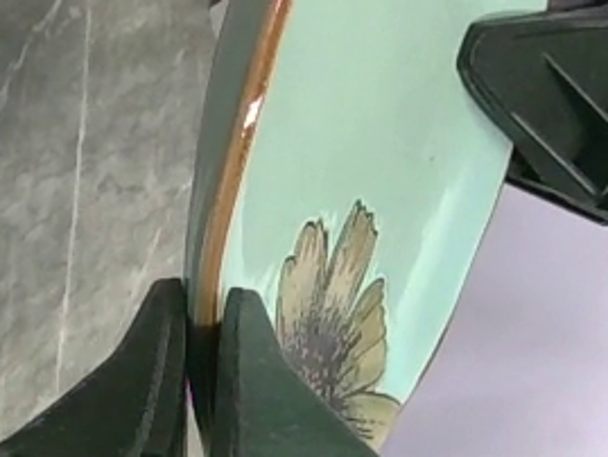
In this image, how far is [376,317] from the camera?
0.792 feet

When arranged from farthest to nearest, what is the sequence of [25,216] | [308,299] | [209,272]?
[25,216], [308,299], [209,272]

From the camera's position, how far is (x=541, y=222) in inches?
32.30

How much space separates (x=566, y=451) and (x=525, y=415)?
0.172 feet

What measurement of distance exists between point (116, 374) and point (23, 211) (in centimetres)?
29.2

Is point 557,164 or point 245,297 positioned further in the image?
point 557,164

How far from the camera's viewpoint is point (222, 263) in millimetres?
125

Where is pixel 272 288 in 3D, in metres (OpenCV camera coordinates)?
(-0.006, 0.012, 0.176)

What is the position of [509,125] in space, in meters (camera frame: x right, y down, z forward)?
(0.064, -0.032, 0.278)

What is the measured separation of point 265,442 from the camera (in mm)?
82

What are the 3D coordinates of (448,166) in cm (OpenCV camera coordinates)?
(4.2, -1.9, 26.4)

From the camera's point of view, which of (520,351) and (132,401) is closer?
(132,401)

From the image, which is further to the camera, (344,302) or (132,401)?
(344,302)

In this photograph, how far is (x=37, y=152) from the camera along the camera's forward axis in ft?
1.252

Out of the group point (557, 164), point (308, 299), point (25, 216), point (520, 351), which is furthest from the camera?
point (520, 351)

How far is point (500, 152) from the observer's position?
29.2cm

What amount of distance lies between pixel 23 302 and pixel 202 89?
0.205 metres

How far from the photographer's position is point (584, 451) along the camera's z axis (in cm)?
88.6

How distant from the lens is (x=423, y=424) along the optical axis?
0.934 m

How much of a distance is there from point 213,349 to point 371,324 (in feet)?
0.432

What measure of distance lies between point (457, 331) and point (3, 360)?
589mm

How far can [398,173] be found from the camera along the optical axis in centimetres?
23.3
